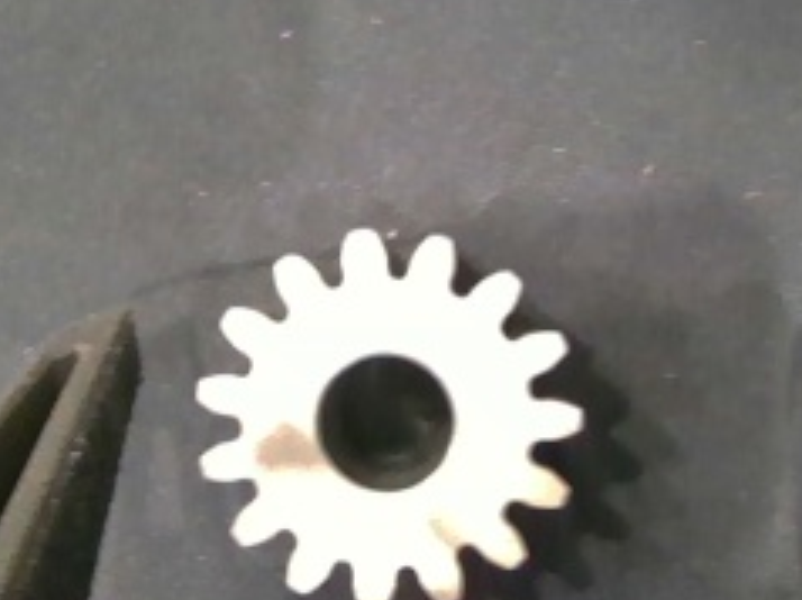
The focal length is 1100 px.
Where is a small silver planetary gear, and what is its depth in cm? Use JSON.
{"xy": [382, 409], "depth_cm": 12.9}
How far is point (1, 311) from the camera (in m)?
0.144
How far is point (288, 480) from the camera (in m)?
0.118
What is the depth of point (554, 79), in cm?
13.8
